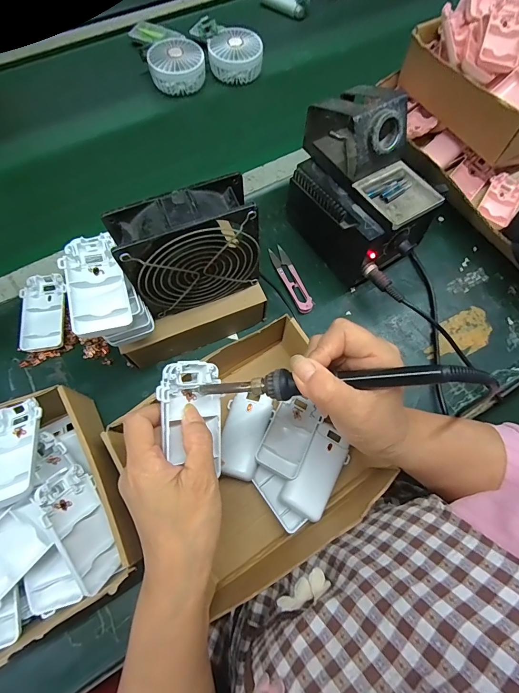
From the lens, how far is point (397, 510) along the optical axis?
285 mm

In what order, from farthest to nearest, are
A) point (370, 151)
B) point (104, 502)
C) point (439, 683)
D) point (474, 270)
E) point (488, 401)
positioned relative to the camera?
1. point (474, 270)
2. point (488, 401)
3. point (370, 151)
4. point (104, 502)
5. point (439, 683)

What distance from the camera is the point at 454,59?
439 mm

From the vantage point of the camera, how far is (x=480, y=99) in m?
0.44

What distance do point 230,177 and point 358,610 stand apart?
0.33 metres

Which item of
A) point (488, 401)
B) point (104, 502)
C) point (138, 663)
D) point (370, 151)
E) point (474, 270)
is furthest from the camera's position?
point (474, 270)

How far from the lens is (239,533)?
0.34 m

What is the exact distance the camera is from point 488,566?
8.28 inches

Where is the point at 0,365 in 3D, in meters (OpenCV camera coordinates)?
(-0.297, 0.022, 0.397)

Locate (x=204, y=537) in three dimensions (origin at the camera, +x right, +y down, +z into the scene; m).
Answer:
(-0.037, 0.129, 0.235)

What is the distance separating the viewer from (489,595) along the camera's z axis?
0.644ft

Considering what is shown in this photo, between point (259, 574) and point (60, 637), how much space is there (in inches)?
7.30

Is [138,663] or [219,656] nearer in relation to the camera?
[138,663]

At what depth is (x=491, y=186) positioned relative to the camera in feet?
1.64

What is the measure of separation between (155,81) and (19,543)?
654 mm

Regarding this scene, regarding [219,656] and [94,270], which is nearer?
[94,270]

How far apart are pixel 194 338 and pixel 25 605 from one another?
10.72 inches

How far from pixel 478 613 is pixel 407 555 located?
52mm

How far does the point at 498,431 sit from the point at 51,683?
1.494 ft

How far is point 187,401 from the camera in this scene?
0.28 m

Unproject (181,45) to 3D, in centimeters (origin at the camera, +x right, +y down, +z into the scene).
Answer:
(-12.4, -47.7, 55.1)

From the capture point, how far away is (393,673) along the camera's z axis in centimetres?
19.2

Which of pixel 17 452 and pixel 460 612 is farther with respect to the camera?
pixel 17 452
